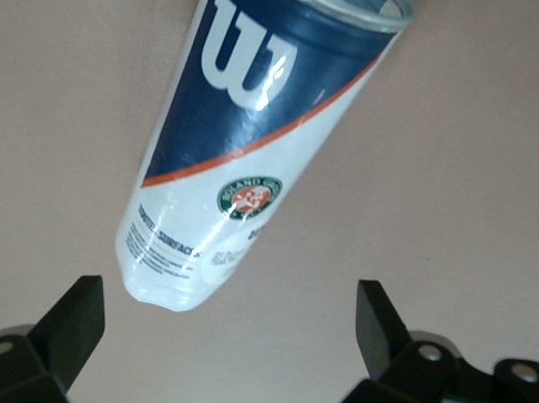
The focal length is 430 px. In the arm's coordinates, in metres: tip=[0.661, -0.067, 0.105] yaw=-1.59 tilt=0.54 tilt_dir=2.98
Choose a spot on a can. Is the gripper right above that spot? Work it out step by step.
Can: pixel (296, 20)
Spot straight below the gripper: (242, 224)
Offset right in the picture: about 0.021 m
Offset up in the picture: about 0.099 m
Picture right, in the arm's axes = (cos(yaw), sin(yaw)) = (cos(-1.59), sin(-1.59)) = (-0.019, -1.000)
Picture up, in the arm's axes = (-sin(yaw), cos(yaw)) = (1.000, -0.019)
Move = offset right * picture right + offset up * picture up = 0.021 * (-0.019, -1.000) + 0.099 * (1.000, -0.019) = (0.099, -0.023) m
New position = tip + move = (0.661, -0.067) + (0.099, -0.023) = (0.760, -0.090) m
Distance to move = sqrt(0.099^2 + (-0.023)^2) = 0.102 m
Lined up (within 0.02 m)? 0.102 >= 0.02, so no
